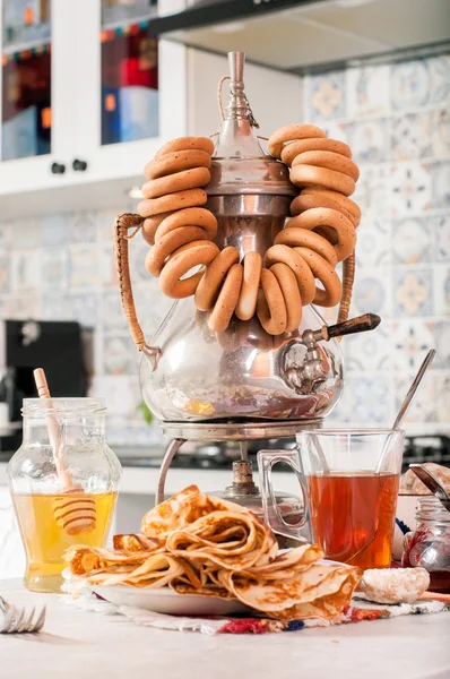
The white plate seen at (172,600) — real length?
I'd say 0.7 ft.
How broad is the string of dried bagels seen at (287,251)?
It's about 0.6 ft across.
Quick question, how long is the wooden honey dipper seen at (66,504)?
0.5 ft, roughly.
Depth comparison between the white plate seen at (172,600) and the metal teapot stand seen at (224,436): which is farther?
The metal teapot stand is the farther one.
